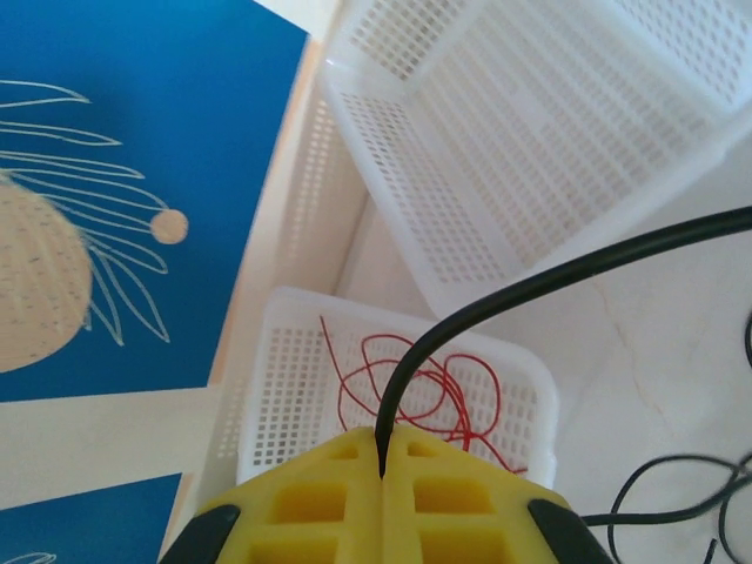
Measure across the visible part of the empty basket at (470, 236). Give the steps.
Real size ≈ 28.4 cm
Edge pixels: (354, 158), (722, 158)
Apparent size = 722 - 354 = 368 px
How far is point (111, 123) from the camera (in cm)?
39.0
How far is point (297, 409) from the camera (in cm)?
55.4
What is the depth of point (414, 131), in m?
0.50
